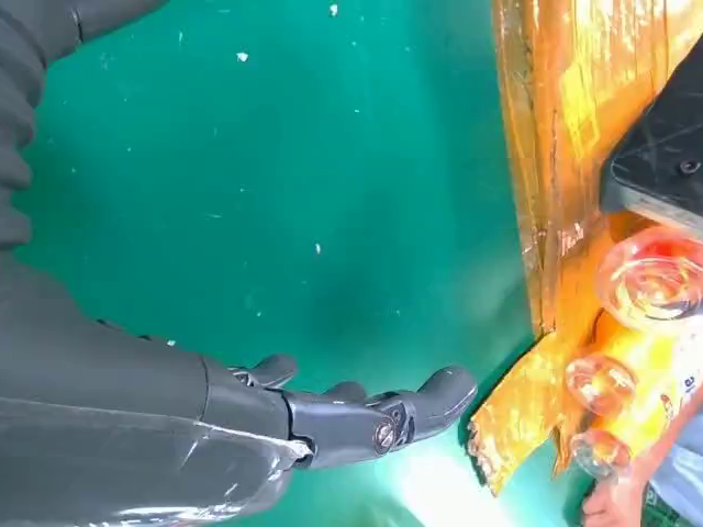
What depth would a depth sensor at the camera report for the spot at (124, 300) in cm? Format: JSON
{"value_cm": 19.6}
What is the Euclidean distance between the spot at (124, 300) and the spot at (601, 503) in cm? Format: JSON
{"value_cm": 65.3}
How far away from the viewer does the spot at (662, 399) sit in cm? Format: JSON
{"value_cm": 48.7}
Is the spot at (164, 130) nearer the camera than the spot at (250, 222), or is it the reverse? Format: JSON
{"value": "spot at (164, 130)"}
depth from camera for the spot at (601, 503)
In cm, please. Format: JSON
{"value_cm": 60.3}
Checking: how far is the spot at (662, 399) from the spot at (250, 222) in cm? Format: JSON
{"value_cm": 48.4}
